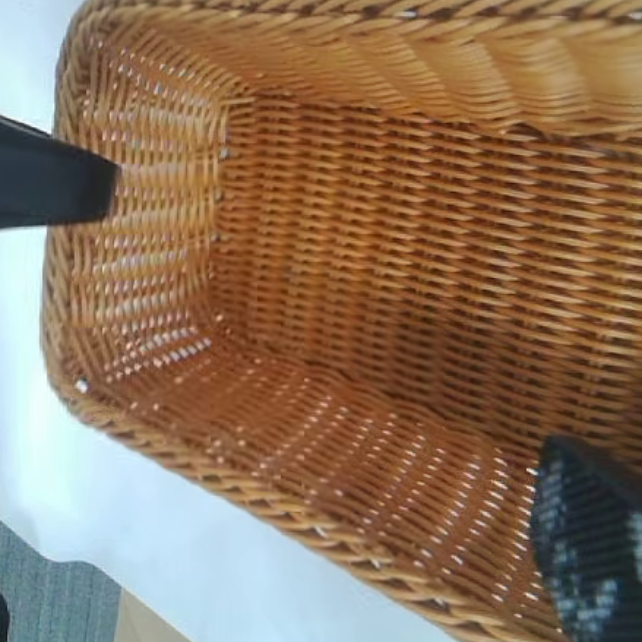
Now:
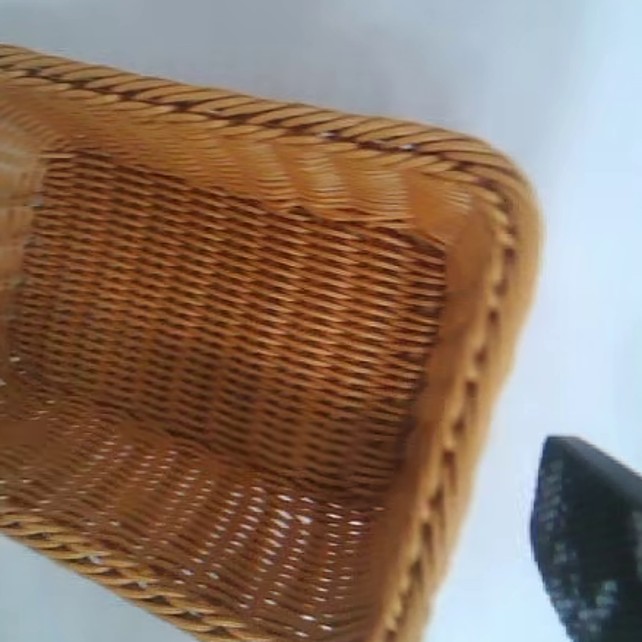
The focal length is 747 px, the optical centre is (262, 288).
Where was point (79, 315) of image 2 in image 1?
[278, 269]
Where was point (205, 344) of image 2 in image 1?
[420, 295]
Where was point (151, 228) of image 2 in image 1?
[345, 169]
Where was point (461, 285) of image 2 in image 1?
out of view
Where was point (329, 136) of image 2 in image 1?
[566, 17]
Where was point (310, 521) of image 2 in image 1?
hidden
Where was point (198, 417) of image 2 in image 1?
[419, 378]
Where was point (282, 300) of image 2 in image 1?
[511, 239]
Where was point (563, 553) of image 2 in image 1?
on the gripper
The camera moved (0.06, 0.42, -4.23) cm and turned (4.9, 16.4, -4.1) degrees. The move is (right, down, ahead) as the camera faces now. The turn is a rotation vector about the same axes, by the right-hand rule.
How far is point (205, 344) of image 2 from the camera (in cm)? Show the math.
Match in image 1: (420, 295)
Lens distortion: small
Without the rotation = (420, 295) rotated by (-4.9, -16.4, 4.1) degrees = (201, 362)
Shift in y = 362 - 344 = 18 px
Pixels from centre = 362 - 288 = 74 px
Depth = (focal length * move down - pixels from centre * move ahead) / shift = (747 * 0.42 - 74 * (-4.23)) / 18 = (313.74 - (-313.02)) / 18 = 626.76 / 18 = 34.8 cm
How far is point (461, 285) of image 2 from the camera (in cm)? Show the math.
Match in image 1: out of view, so can't triangulate
Estimated depth ≈ 28.7 cm
